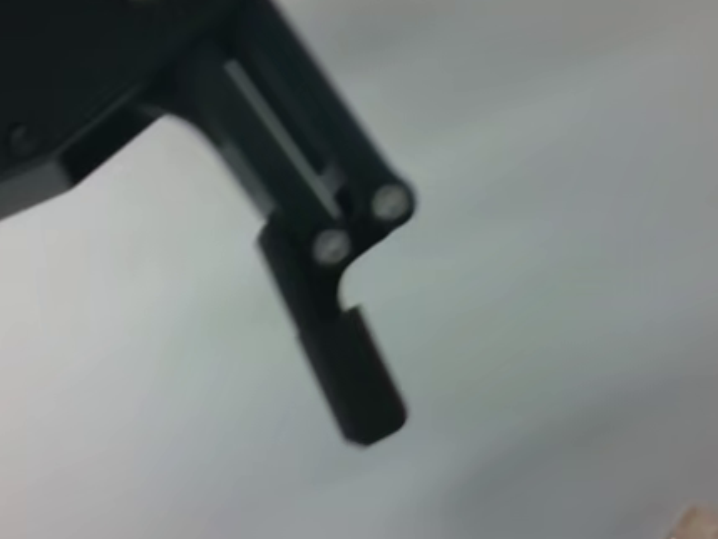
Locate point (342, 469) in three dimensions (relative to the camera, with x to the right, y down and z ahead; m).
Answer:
(-0.004, 0.053, 0.268)

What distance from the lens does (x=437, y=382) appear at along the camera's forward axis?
0.269m

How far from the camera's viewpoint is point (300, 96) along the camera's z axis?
128mm

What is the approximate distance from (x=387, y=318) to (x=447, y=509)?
5.5cm

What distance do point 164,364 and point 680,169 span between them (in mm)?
153

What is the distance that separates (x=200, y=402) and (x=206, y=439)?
0.011 metres

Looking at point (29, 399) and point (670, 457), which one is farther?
point (29, 399)

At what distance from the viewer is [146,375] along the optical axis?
293 millimetres

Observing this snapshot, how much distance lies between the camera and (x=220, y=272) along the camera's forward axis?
0.979 ft

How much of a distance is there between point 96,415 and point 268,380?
2.08 inches

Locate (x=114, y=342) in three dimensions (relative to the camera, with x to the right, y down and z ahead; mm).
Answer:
(-72, 22, 299)

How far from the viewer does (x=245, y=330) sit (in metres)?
0.290

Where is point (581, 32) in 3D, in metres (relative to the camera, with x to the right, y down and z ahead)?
(0.064, -0.068, 0.296)

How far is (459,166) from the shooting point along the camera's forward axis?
290 mm

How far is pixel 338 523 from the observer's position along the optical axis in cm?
26.3

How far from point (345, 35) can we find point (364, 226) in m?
0.195

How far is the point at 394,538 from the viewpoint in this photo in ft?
0.845

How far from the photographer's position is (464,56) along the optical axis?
30.3cm

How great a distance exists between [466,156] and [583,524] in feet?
0.352

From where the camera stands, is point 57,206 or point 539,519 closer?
point 539,519
